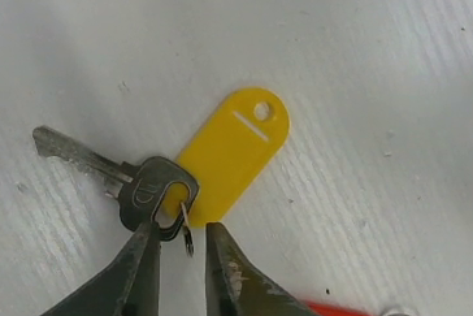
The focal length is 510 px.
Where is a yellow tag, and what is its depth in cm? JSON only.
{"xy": [242, 135], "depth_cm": 15.6}
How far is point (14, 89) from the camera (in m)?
0.150
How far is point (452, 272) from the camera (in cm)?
16.7
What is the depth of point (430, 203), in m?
0.164
